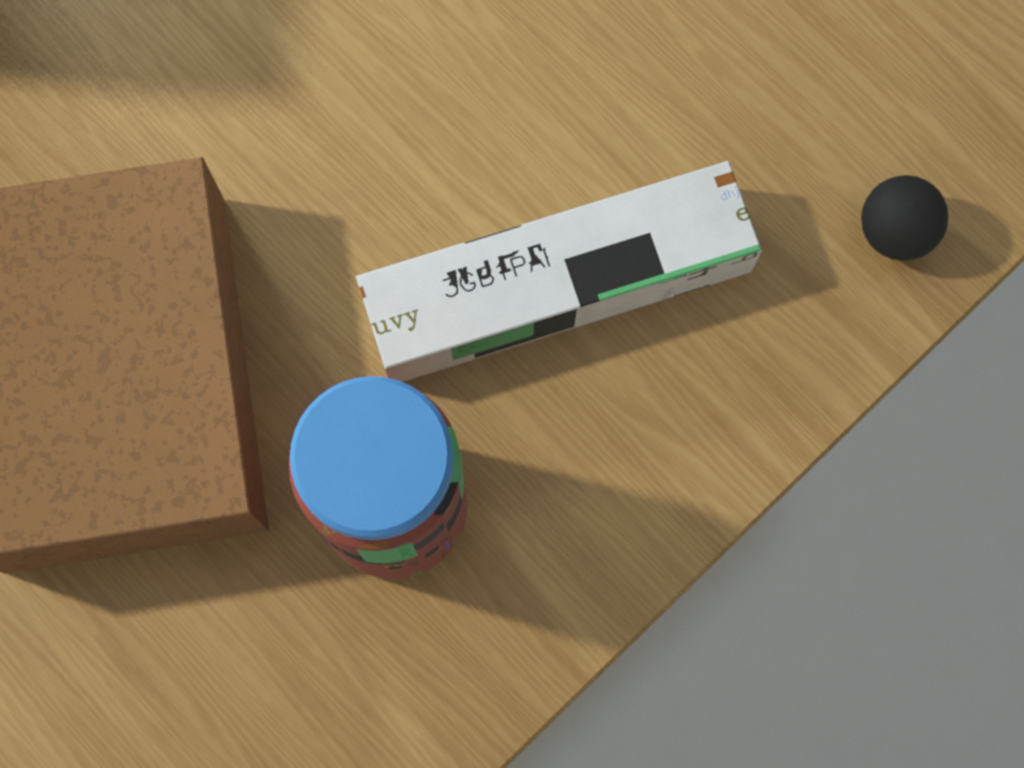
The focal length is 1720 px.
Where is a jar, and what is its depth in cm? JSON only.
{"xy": [380, 476], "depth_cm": 65.5}
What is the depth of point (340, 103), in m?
0.83
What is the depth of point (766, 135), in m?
0.83
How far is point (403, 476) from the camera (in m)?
0.66
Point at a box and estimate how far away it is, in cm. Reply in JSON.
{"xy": [559, 272], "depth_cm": 77.8}
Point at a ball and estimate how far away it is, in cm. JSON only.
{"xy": [904, 218], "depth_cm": 78.2}
